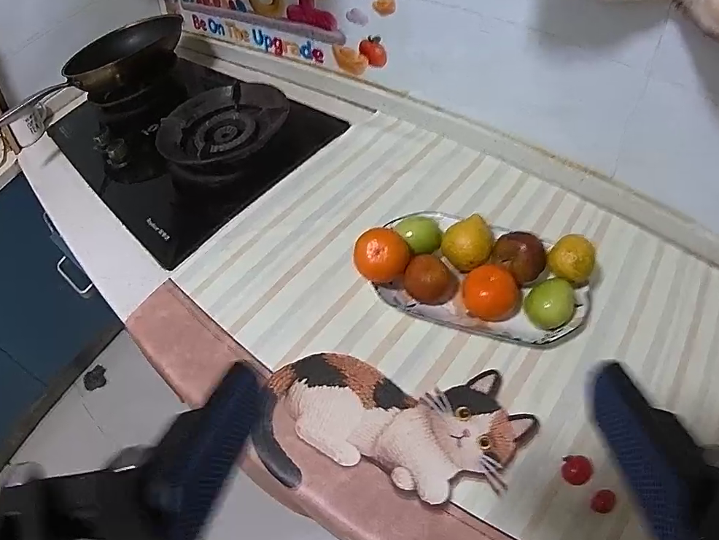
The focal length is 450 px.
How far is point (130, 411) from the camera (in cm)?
112.6
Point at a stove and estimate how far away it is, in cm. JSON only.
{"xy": [232, 136], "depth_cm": 71.7}
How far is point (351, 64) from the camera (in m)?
0.78
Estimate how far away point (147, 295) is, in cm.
52.4
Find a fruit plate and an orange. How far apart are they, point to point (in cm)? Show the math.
Fruit plate: pixel (520, 330), depth ≈ 50.2 cm
Orange: pixel (491, 291), depth ≈ 48.6 cm
Difference in the image plane ≈ 6.1 cm
Depth difference = 50.2 − 48.6 = 1.6 cm
Total distance = √(difference in the image plane² + depth difference²) = √(6.1² + 1.6²) = 6.3 cm
